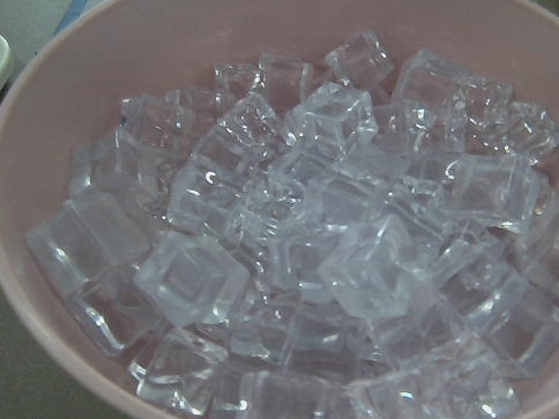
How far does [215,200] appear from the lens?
0.19 metres

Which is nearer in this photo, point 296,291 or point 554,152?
point 296,291

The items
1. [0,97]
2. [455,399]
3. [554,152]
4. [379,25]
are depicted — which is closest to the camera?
[455,399]

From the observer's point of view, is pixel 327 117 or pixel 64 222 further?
pixel 327 117

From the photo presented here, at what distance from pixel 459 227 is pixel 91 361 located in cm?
12.4

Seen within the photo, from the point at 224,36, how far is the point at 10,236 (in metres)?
0.13

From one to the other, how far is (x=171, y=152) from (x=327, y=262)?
7.6cm

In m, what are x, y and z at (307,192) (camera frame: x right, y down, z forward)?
(0.010, -0.006, 0.189)

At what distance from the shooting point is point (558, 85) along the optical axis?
198 mm

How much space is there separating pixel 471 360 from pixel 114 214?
112mm

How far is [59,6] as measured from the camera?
37.5cm

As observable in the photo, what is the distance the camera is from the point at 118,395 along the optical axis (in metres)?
0.11

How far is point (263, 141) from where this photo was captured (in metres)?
0.21

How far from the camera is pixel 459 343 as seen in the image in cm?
15.0

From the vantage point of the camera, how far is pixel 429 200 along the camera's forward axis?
0.18 meters

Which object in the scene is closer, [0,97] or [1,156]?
[1,156]

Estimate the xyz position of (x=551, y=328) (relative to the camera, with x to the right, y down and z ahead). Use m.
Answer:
(0.081, 0.036, 0.156)

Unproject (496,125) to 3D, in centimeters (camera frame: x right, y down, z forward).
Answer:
(8.7, -3.4, 21.4)

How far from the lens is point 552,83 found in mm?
200

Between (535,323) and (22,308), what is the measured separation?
13.9cm

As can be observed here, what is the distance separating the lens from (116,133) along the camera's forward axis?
0.19 meters

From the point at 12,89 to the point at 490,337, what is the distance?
0.535 feet

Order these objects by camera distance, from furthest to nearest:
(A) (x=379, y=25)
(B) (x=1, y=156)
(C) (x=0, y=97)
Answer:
(C) (x=0, y=97) → (A) (x=379, y=25) → (B) (x=1, y=156)
